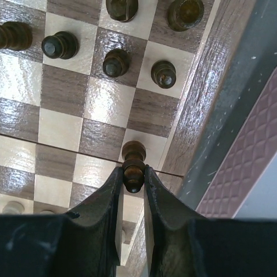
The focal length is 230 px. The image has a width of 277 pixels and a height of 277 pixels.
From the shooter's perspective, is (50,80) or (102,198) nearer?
(102,198)

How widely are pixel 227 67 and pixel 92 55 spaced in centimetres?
8.5

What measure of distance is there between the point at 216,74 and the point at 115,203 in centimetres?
10.5

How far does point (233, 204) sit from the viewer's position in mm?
165

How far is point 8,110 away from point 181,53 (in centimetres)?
12.3

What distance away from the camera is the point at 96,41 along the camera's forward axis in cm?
13.7

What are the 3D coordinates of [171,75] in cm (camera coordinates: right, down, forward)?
(1.8, -3.3, 12.0)

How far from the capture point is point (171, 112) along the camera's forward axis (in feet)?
0.508

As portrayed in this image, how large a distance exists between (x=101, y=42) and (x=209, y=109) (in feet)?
0.269

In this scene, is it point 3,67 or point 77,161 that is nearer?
point 3,67

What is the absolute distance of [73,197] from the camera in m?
0.191

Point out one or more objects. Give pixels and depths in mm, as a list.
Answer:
- board [60, 127]: 163 mm

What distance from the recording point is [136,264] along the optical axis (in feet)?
0.749

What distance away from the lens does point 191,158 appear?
17.0 cm

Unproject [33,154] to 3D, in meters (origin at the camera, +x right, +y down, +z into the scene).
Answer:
(-0.081, 0.012, 0.173)

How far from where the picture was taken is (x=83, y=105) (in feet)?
0.508

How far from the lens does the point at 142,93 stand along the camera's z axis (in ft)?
0.492

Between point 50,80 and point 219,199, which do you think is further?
point 219,199
